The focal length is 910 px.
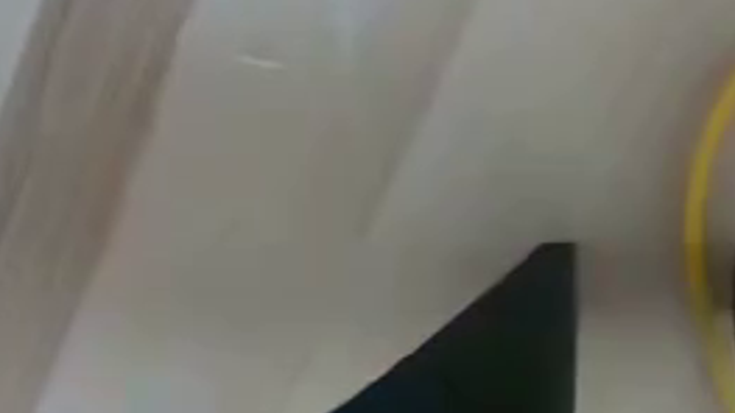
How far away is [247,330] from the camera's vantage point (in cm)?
11.9

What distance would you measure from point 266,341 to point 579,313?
3.9 cm

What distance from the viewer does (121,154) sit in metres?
0.114

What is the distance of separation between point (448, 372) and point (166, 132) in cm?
5.3

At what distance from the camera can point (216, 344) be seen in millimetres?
120

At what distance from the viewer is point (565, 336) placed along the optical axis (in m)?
0.090

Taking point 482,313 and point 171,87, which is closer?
point 482,313

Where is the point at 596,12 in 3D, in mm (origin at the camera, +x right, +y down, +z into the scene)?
(26, -22, 98)

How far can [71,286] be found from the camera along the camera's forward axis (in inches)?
4.76

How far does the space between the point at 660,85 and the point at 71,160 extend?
2.73 inches

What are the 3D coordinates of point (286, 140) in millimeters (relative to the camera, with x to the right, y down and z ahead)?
(-9, -8, 110)

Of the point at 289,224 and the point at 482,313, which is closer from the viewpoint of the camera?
the point at 482,313

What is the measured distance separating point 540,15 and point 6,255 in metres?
0.070

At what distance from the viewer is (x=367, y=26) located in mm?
104

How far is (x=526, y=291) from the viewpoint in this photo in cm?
9.0

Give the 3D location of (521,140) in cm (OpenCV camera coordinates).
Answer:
(1.8, -0.8, 10.5)

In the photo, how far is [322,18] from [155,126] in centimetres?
2.4

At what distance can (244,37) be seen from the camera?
0.107 metres

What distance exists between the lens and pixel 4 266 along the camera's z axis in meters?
0.122

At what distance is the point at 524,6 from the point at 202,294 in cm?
5.2
